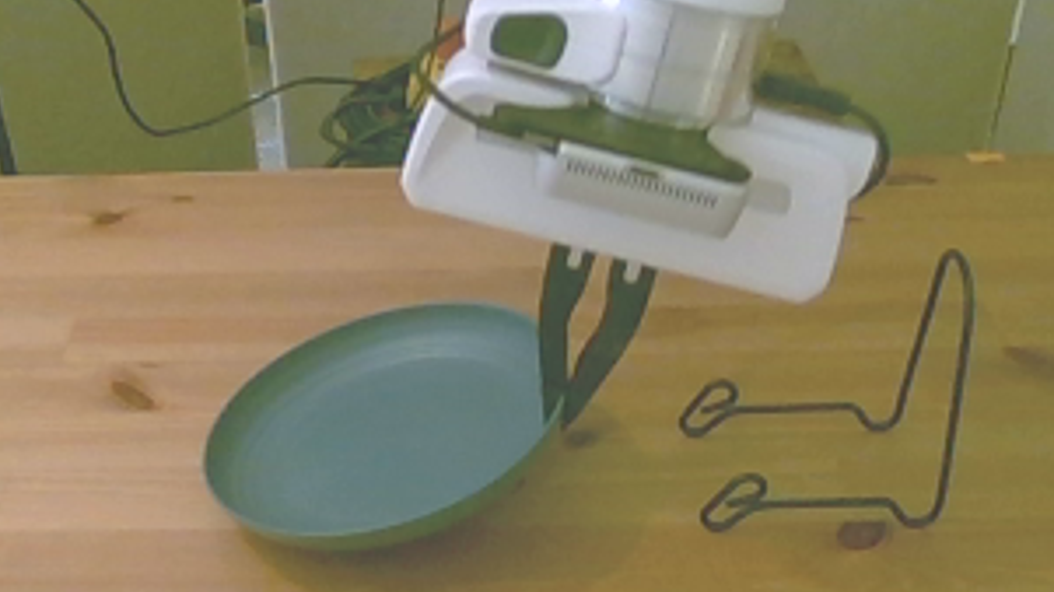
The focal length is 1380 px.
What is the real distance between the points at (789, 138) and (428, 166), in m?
0.157
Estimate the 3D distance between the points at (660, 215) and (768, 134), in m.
0.058
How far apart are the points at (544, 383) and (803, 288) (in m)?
0.129
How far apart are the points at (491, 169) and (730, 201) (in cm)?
10.6
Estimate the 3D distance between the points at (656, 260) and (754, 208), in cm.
4.9
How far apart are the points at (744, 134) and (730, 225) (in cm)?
4.2
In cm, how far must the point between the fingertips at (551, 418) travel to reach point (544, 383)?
2.8
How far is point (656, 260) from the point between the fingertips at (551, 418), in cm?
10.6
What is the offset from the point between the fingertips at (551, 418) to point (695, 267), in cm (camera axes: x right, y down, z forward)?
5.9, -7.4, -6.1
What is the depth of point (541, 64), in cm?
57.5
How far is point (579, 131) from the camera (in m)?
0.604
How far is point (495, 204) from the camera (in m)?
0.620
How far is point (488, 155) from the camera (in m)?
0.611
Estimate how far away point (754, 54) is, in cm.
56.7
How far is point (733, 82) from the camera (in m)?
0.567
